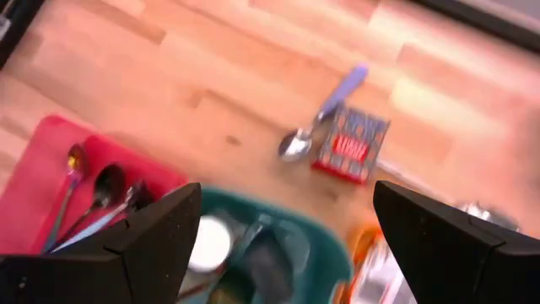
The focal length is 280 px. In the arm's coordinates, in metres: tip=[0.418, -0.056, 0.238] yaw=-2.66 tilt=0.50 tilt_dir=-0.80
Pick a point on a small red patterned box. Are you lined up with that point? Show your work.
Small red patterned box: pixel (349, 145)
Where the gripper would land: (306, 188)
Error right in the picture ~ 0.048 m
Error up in the picture ~ 0.049 m
Picture right, in the arm's axes = (cos(yaw), sin(yaw)) = (cos(-2.66), sin(-2.66)) = (-0.886, -0.463)
Picture up, in the arm's axes = (-sin(yaw), cos(yaw)) = (0.463, -0.886)
Move = error right * picture right + error up * picture up = 0.048 * (-0.886, -0.463) + 0.049 * (0.463, -0.886) = (-0.020, -0.066) m
Target = tip + move = (0.418, -0.056) + (-0.020, -0.066) = (0.398, -0.122) m
Distance to move = sqrt((-0.020)**2 + (-0.066)**2) = 0.069 m
Lined up (within 0.02 m)? 0.069 >= 0.02, so no
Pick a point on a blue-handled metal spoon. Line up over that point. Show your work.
Blue-handled metal spoon: pixel (344, 88)
Where the gripper would land: (306, 188)
Error right in the picture ~ 0.049 m
Error up in the picture ~ 0.129 m
Picture right, in the arm's axes = (cos(yaw), sin(yaw)) = (cos(-2.66), sin(-2.66)) = (-0.886, -0.463)
Picture up, in the arm's axes = (-sin(yaw), cos(yaw)) = (0.463, -0.886)
Move = error right * picture right + error up * picture up = 0.049 * (-0.886, -0.463) + 0.129 * (0.463, -0.886) = (0.016, -0.137) m
Target = tip + move = (0.418, -0.056) + (0.016, -0.137) = (0.434, -0.193) m
Distance to move = sqrt(0.016**2 + (-0.137)**2) = 0.138 m
Lined up already (within 0.02 m)? 0.138 >= 0.02, so no
